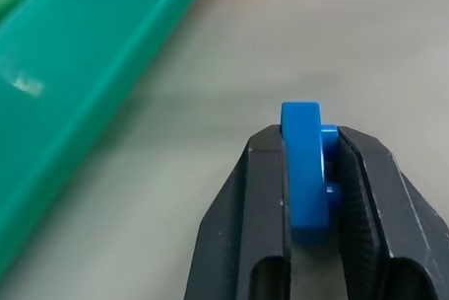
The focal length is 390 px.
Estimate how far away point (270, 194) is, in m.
0.067
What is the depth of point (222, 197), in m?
0.069
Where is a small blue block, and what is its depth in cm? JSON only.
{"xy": [303, 175], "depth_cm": 8.3}
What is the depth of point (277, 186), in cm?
6.8
